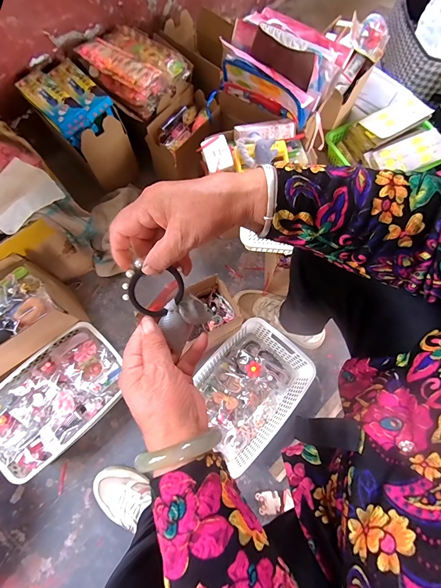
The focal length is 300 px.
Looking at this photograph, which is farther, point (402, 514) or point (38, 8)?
point (38, 8)

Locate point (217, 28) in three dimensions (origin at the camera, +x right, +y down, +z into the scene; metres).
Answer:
(-0.009, -0.780, 0.896)

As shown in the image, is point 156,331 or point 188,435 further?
point 156,331

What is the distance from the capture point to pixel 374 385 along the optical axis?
1.171 ft

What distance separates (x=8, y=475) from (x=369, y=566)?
2.146 feet

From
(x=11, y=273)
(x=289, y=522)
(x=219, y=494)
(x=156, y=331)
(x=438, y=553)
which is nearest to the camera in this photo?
(x=438, y=553)

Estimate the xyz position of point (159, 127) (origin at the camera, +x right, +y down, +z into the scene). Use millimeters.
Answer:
(-160, -438, 800)

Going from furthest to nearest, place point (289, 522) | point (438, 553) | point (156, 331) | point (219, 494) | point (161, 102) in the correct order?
point (161, 102) > point (289, 522) > point (156, 331) > point (219, 494) > point (438, 553)

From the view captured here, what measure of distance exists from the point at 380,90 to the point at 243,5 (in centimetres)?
62.1

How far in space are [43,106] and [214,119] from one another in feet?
1.315

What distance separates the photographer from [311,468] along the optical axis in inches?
15.17

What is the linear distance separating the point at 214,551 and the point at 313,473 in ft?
0.717

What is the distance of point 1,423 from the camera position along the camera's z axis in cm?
60.5

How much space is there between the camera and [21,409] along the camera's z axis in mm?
611

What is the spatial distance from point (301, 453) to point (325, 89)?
819mm

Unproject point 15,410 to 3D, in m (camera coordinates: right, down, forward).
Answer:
(-0.418, 0.239, 0.611)

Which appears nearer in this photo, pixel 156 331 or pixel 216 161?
pixel 156 331

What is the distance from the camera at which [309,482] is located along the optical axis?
378 mm

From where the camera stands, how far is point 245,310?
75.4 centimetres

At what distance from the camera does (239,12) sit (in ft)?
3.799

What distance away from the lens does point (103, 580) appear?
61.1 cm

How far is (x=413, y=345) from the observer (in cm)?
35.3

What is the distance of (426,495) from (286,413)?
1.563ft
